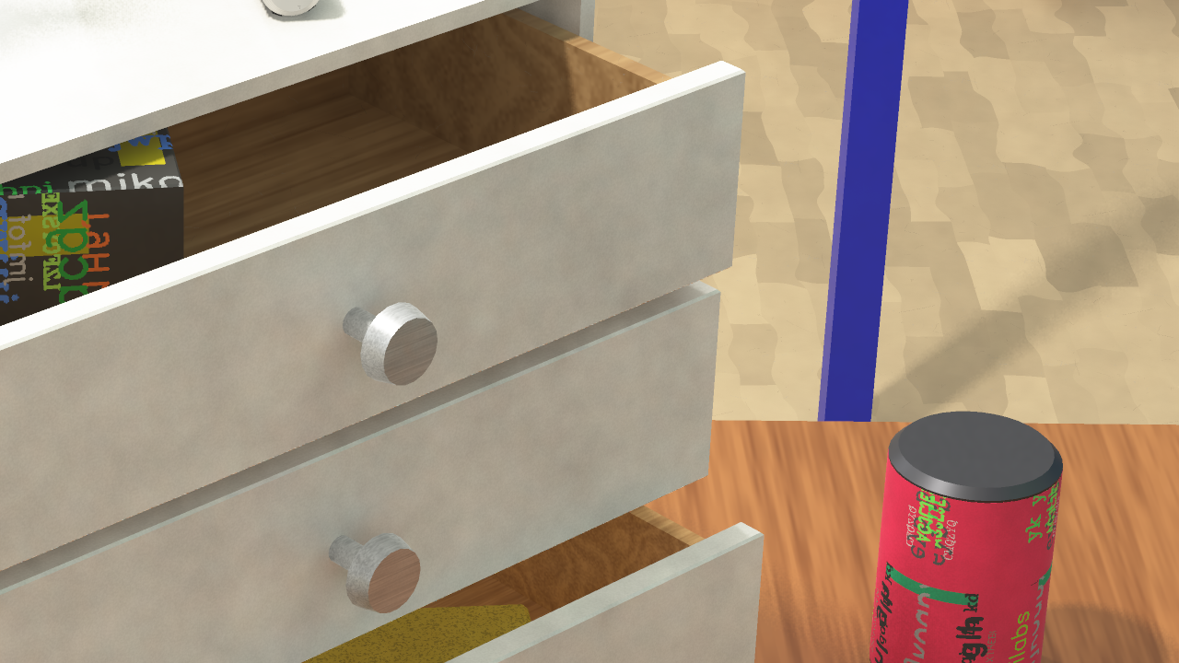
Operator: The surface at (627, 48) vs the can near (965, 541): is the first one nearer the camera? Format: JSON
Robot: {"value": false}
Operator: Which one is closer to the lens, the surface at (176, 364) or the surface at (566, 543), in this image? Format: JSON
Robot: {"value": "surface at (176, 364)"}
Operator: How far back from the lens is the surface at (781, 157) (feet)? Format: JSON
Robot: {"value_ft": 12.4}
Operator: Is it the case that the surface at (1052, 482) lies farther from the camera than the surface at (322, 438)? Format: JSON
Robot: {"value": true}
Operator: How far into the scene is the surface at (58, 37), counting from the camera (feet)? Format: JSON
Robot: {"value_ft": 4.7}
Operator: Please estimate how far the surface at (1052, 482) lies from the surface at (627, 48). In feet, please. Format: JSON
Robot: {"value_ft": 7.6}
Operator: Tell me how far it is between the can near (965, 541) and the surface at (176, 364). In feet, please. Format: JSON
Robot: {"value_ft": 1.6}
